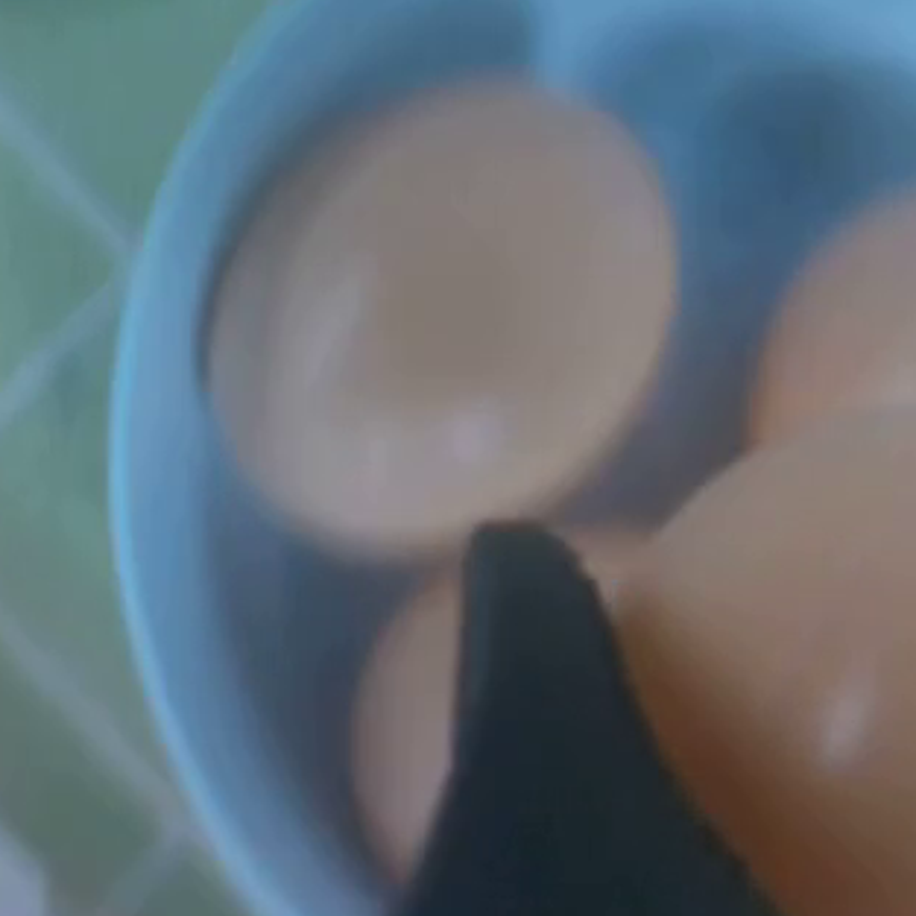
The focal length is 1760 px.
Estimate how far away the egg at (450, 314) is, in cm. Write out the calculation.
True size ≈ 5.3 cm
Endpoints: (220, 419), (667, 216)
Size in the image = √((667 - 220)² + (419 - 216)²) = 491 px
Depth = focal length · true size / size in the image = 1760 · 5.3 / 491 = 19.0 cm
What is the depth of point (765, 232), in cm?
21.2
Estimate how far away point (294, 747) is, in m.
0.19
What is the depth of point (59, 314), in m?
0.22
